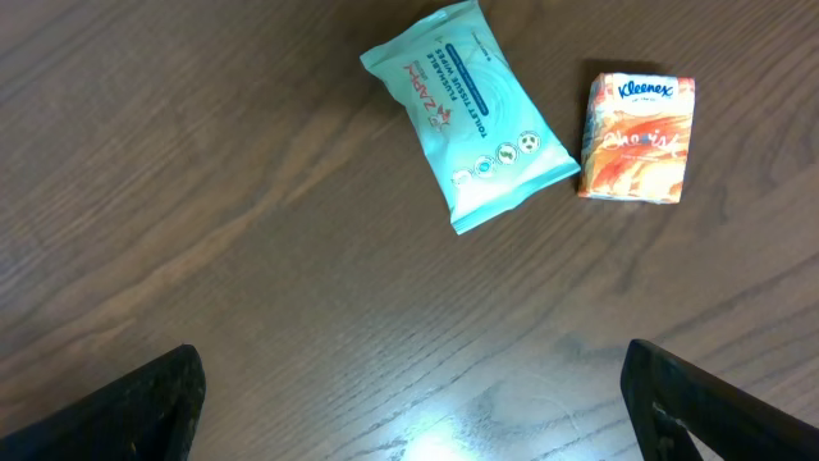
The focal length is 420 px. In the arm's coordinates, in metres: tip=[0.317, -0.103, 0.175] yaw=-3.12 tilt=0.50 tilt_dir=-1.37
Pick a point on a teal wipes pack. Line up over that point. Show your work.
Teal wipes pack: at (495, 154)
Spot straight below the gripper: (433, 298)
Offset right in the picture ≈ 0.038 m
Offset up in the picture ≈ 0.090 m
Picture right, in the arm's axes = (cos(yaw), sin(yaw)) = (cos(-3.12), sin(-3.12)) = (-1.000, -0.022)
Picture up, in the arm's axes = (-sin(yaw), cos(yaw)) = (0.022, -1.000)
Move = offset right × picture right + offset up × picture up = 0.038 × (-1.000, -0.022) + 0.090 × (0.022, -1.000) = (-0.036, -0.091) m
New position = tip + move = (0.317, -0.103) + (-0.036, -0.091) = (0.281, -0.194) m
Length of the move = √((-0.036)² + (-0.091)²) = 0.098 m
Lined up before moving (within 0.02 m)? 0.098 ≥ 0.02, so no
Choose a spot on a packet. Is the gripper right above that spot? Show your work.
Packet: at (641, 104)
Spot straight below the gripper: (433, 298)
Offset right in the picture ≈ 0.122 m
Offset up in the picture ≈ 0.116 m
Picture right, in the arm's axes = (cos(yaw), sin(yaw)) = (cos(-3.12), sin(-3.12)) = (-1.000, -0.022)
Picture up, in the arm's axes = (-sin(yaw), cos(yaw)) = (0.022, -1.000)
Move = offset right × picture right + offset up × picture up = 0.122 × (-1.000, -0.022) + 0.116 × (0.022, -1.000) = (-0.119, -0.119) m
New position = tip + move = (0.317, -0.103) + (-0.119, -0.119) = (0.198, -0.222) m
Length of the move = √((-0.119)² + (-0.119)²) = 0.168 m
Lined up (within 0.02 m)? 0.168 ≥ 0.02, so no
